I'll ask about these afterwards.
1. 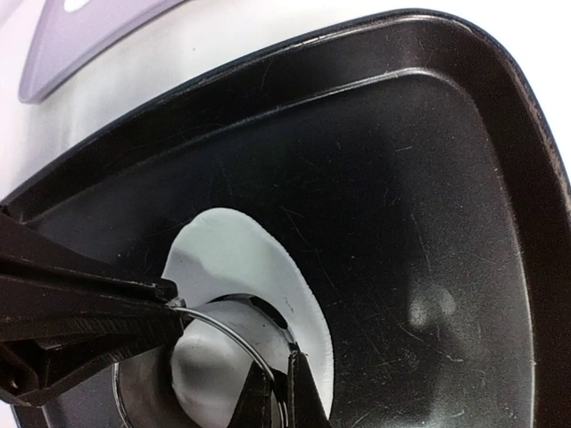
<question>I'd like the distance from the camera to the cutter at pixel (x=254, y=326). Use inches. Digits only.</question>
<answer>4.3</answer>
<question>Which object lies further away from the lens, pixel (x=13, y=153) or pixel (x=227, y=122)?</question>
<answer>pixel (x=13, y=153)</answer>
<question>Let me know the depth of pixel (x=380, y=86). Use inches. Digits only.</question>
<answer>5.0</answer>
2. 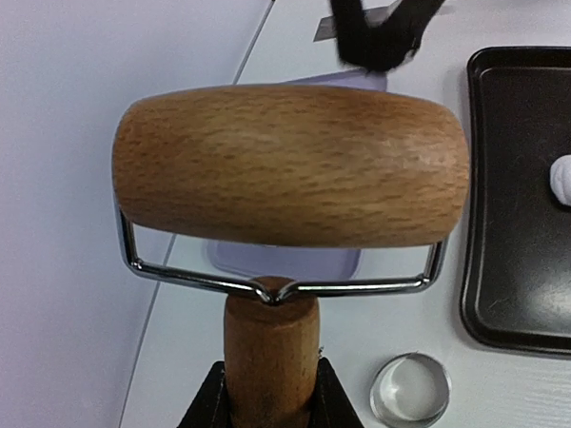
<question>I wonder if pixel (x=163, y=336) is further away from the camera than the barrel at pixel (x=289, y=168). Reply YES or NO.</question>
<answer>YES</answer>
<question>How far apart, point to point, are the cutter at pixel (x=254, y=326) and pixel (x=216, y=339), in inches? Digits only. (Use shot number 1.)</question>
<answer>0.6</answer>
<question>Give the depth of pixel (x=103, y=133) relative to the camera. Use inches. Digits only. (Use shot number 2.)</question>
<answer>16.0</answer>
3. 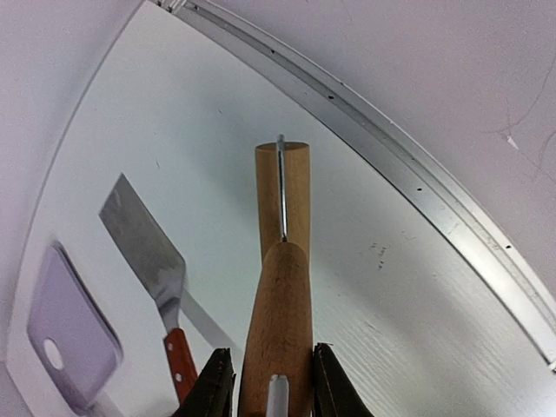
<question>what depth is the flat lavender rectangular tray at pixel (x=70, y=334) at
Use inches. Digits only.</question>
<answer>15.3</answer>
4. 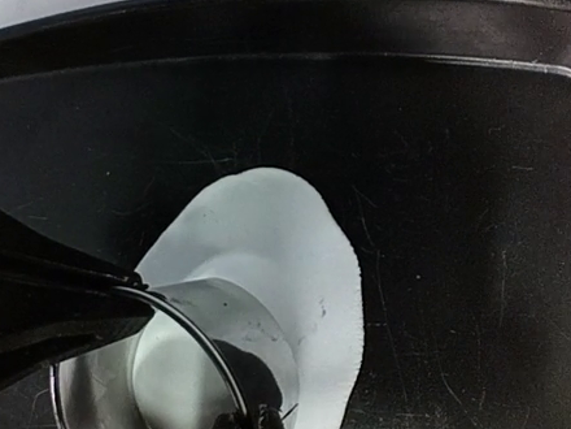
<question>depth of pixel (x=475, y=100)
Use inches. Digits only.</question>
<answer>4.9</answer>
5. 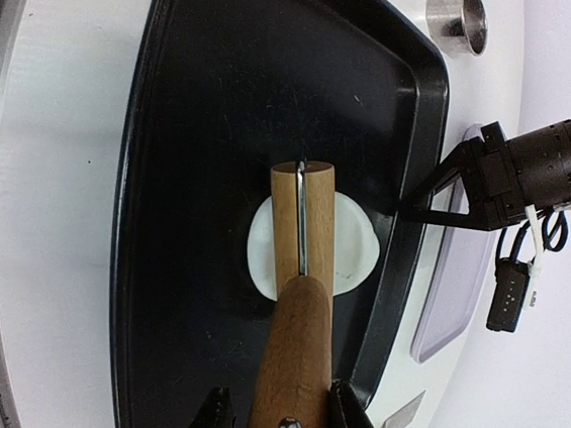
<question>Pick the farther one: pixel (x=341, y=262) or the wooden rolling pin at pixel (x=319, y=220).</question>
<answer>pixel (x=341, y=262)</answer>
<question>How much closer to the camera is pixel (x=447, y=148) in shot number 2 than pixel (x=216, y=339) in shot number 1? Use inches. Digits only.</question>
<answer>2.2</answer>
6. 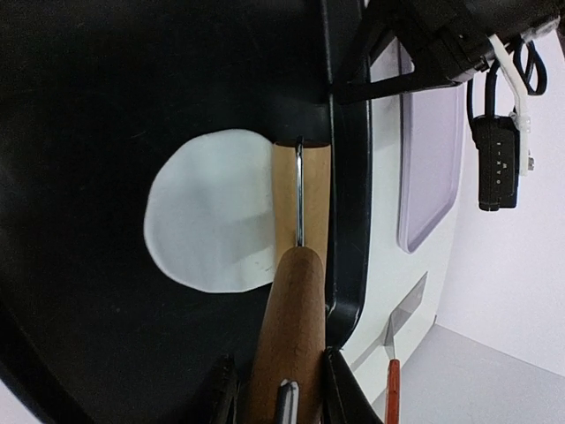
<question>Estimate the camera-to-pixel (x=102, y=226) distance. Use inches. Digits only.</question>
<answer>4.5</answer>
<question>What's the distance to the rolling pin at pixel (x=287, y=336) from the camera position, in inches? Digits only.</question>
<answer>3.5</answer>
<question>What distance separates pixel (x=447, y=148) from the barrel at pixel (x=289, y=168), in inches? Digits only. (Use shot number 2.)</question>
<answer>1.0</answer>
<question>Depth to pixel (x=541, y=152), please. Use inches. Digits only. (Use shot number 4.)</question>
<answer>4.7</answer>
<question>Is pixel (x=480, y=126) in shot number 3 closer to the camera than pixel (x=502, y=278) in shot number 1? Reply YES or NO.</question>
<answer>NO</answer>
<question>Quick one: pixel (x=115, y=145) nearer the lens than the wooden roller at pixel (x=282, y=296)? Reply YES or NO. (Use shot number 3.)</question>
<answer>NO</answer>
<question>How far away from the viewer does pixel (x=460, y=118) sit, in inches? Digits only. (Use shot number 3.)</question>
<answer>7.8</answer>
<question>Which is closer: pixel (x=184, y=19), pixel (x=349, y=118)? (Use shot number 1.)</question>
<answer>pixel (x=349, y=118)</answer>
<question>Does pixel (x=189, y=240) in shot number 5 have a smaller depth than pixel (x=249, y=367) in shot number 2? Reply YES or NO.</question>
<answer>NO</answer>
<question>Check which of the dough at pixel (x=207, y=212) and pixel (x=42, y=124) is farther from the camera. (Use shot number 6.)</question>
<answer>dough at pixel (x=207, y=212)</answer>
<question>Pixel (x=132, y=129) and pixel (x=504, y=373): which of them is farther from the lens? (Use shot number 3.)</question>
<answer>pixel (x=132, y=129)</answer>
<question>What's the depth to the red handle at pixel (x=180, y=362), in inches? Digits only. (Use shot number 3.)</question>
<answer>8.7</answer>
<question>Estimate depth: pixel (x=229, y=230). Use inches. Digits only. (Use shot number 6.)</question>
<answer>6.3</answer>
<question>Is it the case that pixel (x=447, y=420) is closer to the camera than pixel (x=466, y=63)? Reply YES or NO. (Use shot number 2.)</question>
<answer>YES</answer>
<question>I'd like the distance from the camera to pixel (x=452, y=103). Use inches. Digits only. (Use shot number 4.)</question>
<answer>5.0</answer>
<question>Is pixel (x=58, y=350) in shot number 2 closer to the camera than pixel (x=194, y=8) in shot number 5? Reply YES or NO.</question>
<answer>NO</answer>
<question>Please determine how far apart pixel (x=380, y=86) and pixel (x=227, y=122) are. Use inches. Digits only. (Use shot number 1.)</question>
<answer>2.9</answer>
